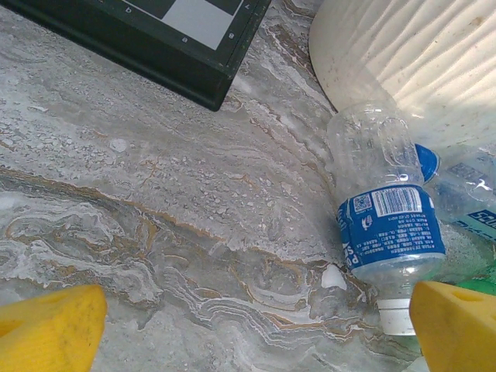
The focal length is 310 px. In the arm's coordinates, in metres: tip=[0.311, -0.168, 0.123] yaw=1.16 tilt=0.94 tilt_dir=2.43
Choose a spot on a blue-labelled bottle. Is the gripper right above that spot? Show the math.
Blue-labelled bottle: at (393, 246)
Spot straight below the gripper: (189, 313)
Gap right in the picture ≈ 0.111 m
Gap up in the picture ≈ 0.038 m
Picture right, in the arm's axes = (cos(yaw), sin(yaw)) = (cos(1.16), sin(1.16)) = (0.399, 0.917)
Picture up, in the arm's axes = (-sin(yaw), cos(yaw)) = (-0.917, 0.399)
Move = gap right × picture right + gap up × picture up = 0.111 × (0.399, 0.917) + 0.038 × (-0.917, 0.399) = (0.009, 0.117) m
Goal = tip + move = (0.311, -0.168) + (0.009, 0.117) = (0.320, -0.051) m
Length of the move = √(0.009² + 0.117²) = 0.117 m
Lined up (within 0.02 m)? 0.117 ≥ 0.02, so no
